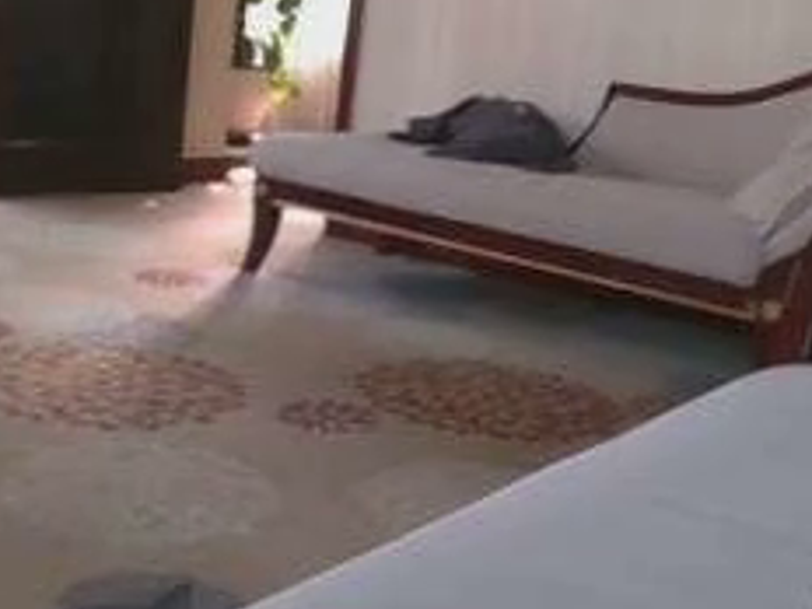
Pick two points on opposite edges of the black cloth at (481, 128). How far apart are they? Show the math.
Physical size ≈ 48.4 cm
Endpoints: (409, 119), (566, 140)
Apparent size = √((566 − 409)² + (140 − 119)²) = 158 px
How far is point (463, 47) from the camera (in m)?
4.288
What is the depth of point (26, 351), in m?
2.887
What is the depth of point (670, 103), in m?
3.835
